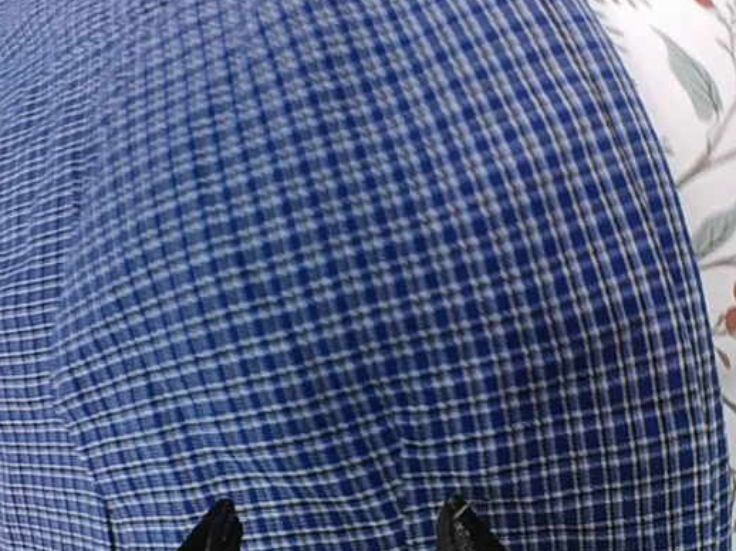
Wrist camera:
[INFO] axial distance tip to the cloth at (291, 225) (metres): 0.051
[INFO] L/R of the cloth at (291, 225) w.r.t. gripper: left
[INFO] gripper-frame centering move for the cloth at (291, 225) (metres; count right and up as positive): (-0.011, 0.047)
